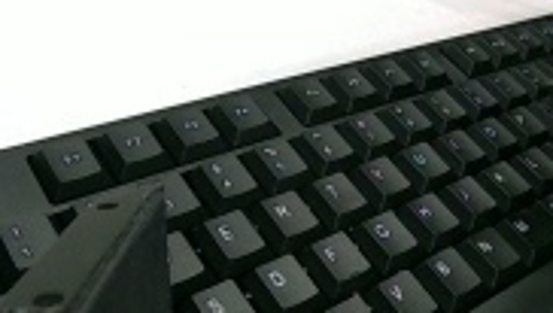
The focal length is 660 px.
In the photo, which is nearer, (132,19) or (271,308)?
(271,308)

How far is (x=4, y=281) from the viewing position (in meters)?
0.163

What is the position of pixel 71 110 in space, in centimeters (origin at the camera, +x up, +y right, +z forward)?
(1.6, -7.0, 23.3)

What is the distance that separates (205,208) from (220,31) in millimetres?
118

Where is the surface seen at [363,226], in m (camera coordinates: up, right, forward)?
(-0.021, 0.026, 0.193)

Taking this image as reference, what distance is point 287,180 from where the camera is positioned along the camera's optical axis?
20.0 cm

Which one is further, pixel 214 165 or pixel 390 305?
pixel 214 165

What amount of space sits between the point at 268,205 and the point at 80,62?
0.106m

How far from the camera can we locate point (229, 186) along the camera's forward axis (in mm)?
192

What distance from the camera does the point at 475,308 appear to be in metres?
0.183

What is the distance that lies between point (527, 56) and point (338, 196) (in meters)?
0.142

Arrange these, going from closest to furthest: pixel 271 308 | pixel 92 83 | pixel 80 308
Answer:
1. pixel 80 308
2. pixel 271 308
3. pixel 92 83

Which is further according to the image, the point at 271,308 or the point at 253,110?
the point at 253,110

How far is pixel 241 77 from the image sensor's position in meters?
0.267

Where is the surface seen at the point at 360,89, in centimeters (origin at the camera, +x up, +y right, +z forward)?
(2.4, 3.1, 23.9)

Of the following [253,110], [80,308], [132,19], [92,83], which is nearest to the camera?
[80,308]

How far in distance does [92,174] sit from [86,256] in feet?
0.351

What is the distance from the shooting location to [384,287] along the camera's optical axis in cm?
17.9

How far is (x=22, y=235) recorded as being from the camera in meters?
0.167

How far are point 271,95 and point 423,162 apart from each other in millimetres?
57

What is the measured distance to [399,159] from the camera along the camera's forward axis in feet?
0.720

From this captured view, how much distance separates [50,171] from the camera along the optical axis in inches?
7.21

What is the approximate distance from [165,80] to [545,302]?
0.156m
